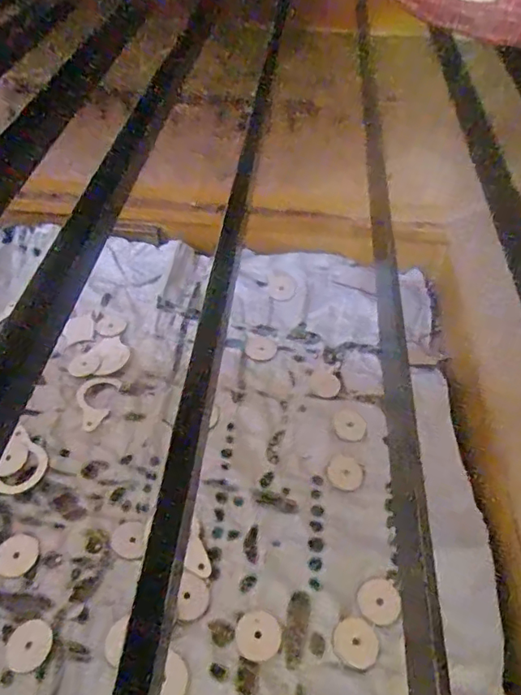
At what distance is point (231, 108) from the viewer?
0.55m

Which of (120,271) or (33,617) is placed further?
(120,271)

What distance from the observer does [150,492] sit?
16.98 inches

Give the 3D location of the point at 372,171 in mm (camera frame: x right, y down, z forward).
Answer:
(124, -193, 566)

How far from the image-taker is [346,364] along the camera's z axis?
53.0 cm

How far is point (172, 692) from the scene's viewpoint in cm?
34.4

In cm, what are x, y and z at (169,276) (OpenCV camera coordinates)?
(-10.2, -8.0, 57.6)

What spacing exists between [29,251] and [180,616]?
434 mm

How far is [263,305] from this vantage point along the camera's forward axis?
0.58 m

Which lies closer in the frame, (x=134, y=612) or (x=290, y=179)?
(x=134, y=612)

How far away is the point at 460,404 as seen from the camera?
18.29 inches

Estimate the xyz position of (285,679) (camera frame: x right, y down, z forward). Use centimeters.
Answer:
(1.7, 22.4, 34.8)

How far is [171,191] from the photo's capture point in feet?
1.88

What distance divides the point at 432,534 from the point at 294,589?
0.12 meters

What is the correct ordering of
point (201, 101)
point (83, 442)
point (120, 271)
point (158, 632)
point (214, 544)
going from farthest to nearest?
point (120, 271), point (201, 101), point (83, 442), point (214, 544), point (158, 632)

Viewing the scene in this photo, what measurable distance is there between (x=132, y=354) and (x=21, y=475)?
155mm

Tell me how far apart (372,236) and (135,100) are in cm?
28.9

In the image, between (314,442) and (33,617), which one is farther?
(314,442)

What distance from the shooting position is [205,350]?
0.53 meters

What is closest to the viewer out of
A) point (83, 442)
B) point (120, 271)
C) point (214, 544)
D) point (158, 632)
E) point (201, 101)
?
point (158, 632)

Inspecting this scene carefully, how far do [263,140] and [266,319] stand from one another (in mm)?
194

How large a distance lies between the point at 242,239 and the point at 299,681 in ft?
1.42

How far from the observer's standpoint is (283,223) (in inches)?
23.23
